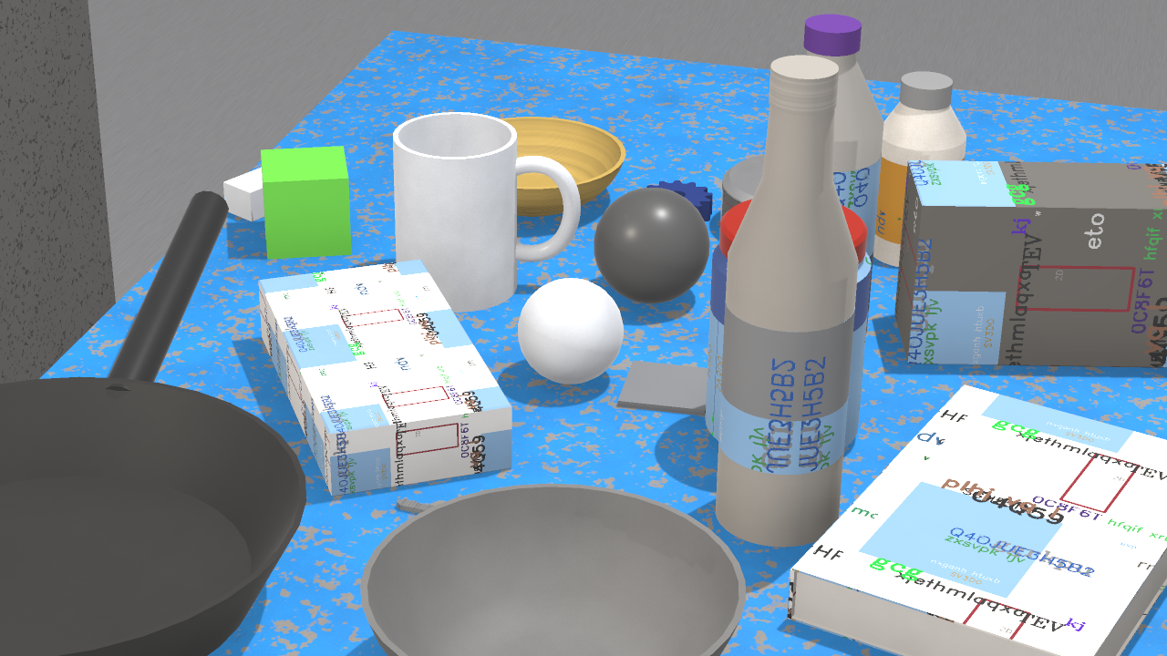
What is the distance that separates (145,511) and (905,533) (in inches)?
14.26

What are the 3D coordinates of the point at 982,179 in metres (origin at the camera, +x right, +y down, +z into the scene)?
(0.217, -0.081, 1.213)

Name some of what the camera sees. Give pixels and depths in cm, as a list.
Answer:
- ball [570,331]: 116.5 cm

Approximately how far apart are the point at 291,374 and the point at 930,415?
336mm

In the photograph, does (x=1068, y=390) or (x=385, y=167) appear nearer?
(x=1068, y=390)

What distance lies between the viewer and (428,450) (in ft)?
3.608

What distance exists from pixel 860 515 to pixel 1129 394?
238 millimetres

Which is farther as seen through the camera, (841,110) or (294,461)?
(841,110)

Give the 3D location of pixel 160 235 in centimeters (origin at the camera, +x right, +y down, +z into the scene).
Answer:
(-52.9, -11.6, 278.2)

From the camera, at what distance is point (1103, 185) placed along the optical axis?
1.207 metres

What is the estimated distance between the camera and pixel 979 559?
1.002m

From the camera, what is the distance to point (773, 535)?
1.057 meters

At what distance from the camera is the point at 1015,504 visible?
1045mm

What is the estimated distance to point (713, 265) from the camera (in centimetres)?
110.9

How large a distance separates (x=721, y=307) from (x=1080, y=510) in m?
0.200

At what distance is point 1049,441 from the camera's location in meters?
1.098

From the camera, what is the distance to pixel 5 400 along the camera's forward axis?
109.7 cm

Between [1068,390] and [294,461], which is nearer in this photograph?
[294,461]
